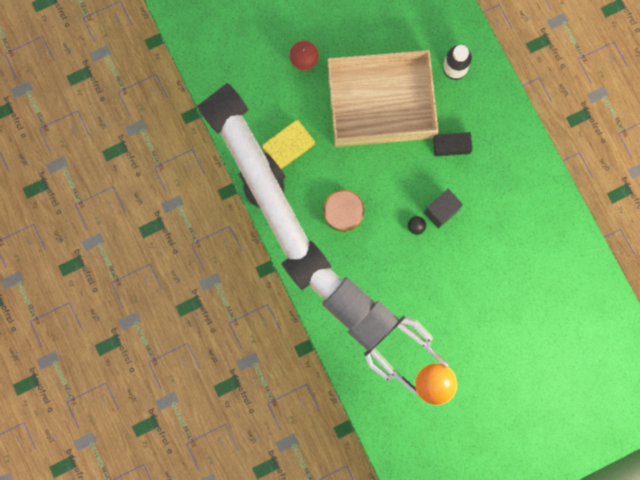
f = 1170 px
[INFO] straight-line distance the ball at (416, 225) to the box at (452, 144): 0.6 feet.
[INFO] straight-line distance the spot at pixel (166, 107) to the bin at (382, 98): 2.9 feet.
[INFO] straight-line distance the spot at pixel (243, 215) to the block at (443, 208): 2.8 feet.
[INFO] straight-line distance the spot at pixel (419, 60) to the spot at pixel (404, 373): 2.2 feet.
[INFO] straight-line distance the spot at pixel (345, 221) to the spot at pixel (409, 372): 1.1 feet.
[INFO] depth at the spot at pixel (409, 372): 8.0 feet.
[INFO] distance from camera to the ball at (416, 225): 8.0 feet.
